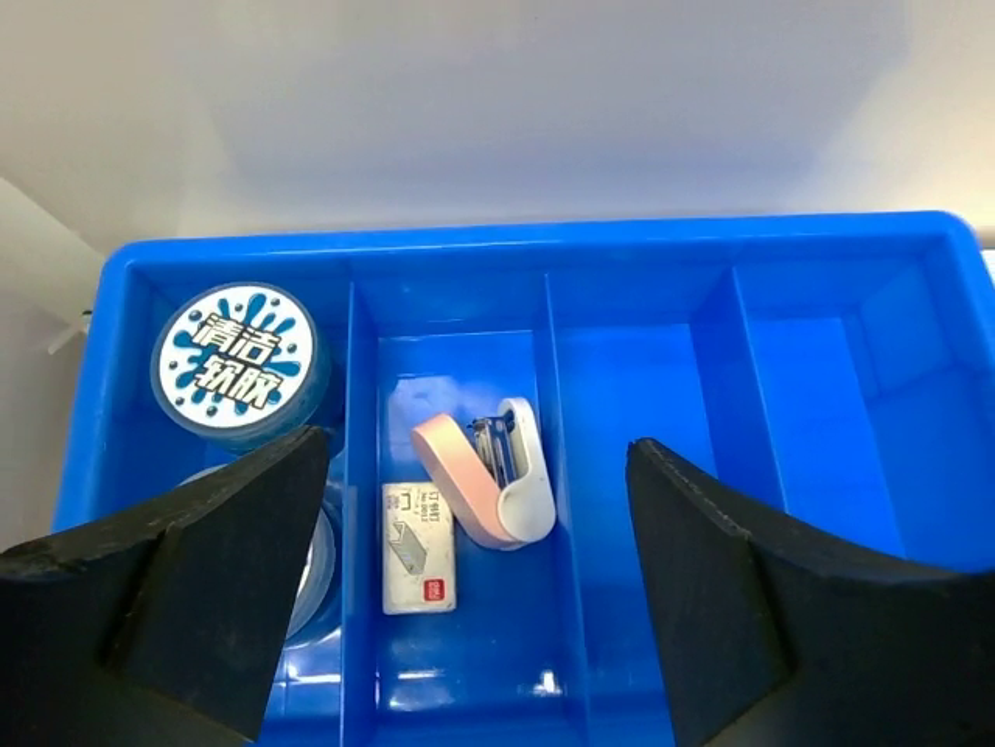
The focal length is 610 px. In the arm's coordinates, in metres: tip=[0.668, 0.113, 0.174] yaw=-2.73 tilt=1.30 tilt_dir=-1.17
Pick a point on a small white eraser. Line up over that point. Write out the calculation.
Small white eraser: pixel (420, 548)
Where the gripper would land: (475, 526)
Error right in the picture ≈ -0.022 m
Error up in the picture ≈ -0.007 m
Picture right, in the arm's axes = (cos(yaw), sin(yaw)) = (cos(-2.73), sin(-2.73)) = (-0.916, -0.400)
Picture up, in the arm's axes = (-sin(yaw), cos(yaw)) = (0.400, -0.916)
Move = error right × picture right + error up × picture up = -0.022 × (-0.916, -0.400) + (-0.007) × (0.400, -0.916) = (0.017, 0.015) m
Goal = tip + move = (0.668, 0.113) + (0.017, 0.015) = (0.685, 0.128) m
Length of the move = √(0.017² + 0.015²) = 0.023 m
Lined up before moving (within 0.02 m)? 0.023 ≥ 0.02, so no
